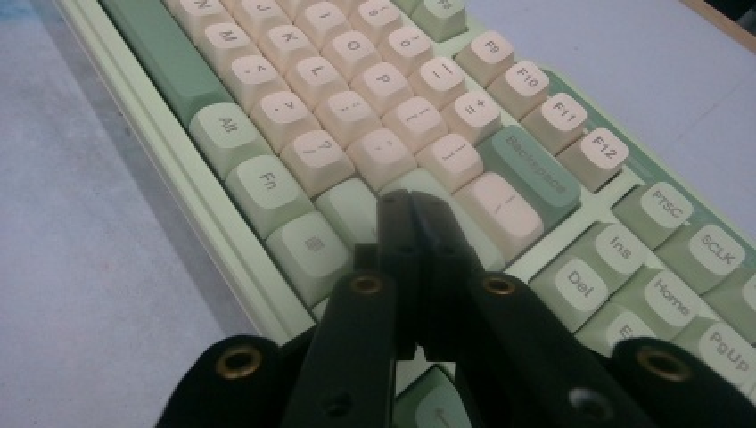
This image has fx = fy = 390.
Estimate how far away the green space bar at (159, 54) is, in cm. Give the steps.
Actual size ≈ 1.7 cm
Opposite edges: (142, 66), (185, 37)
Apparent size = √((185 − 142)² + (66 − 37)²) = 52 px
Depth = focal length × actual size ÷ apparent size = 390 × 1.7 ÷ 52 = 12.8 cm
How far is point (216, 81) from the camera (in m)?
0.127
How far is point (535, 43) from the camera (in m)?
0.231
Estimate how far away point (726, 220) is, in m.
0.140
